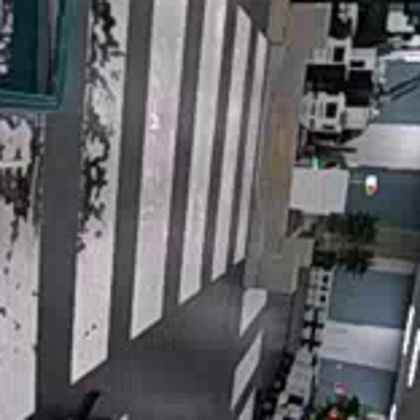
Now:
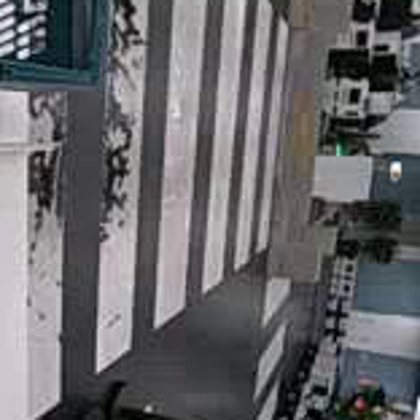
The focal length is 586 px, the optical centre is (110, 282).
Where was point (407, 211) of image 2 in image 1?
[383, 223]
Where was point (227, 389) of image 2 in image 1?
[204, 399]
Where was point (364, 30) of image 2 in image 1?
[341, 46]
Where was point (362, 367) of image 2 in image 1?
[337, 377]
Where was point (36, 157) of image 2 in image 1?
[11, 169]
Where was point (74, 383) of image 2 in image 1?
[48, 393]
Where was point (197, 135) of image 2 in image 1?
[176, 146]
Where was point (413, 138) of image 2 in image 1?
[388, 153]
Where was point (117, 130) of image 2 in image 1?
[95, 141]
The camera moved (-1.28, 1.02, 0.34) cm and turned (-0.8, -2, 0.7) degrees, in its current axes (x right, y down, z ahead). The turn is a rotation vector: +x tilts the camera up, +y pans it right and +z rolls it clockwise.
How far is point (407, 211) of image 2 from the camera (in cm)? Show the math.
Same point in image 1: (383, 223)
Lens distortion: small
Corrected for the turn = (383, 223) rotated by (0.8, 2, -0.7) degrees = (408, 210)
Parallax in x = 408 - 407 = 1 px, too small to triangulate
Depth ≈ 1321.8 cm
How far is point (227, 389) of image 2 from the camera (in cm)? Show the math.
Same point in image 1: (204, 399)
Lens distortion: small
Corrected for the turn = (204, 399) rotated by (0.8, 2, -0.7) degrees = (226, 390)
Parallax in x = 226 - 227 = -1 px, too small to triangulate
Depth ≈ 543.9 cm
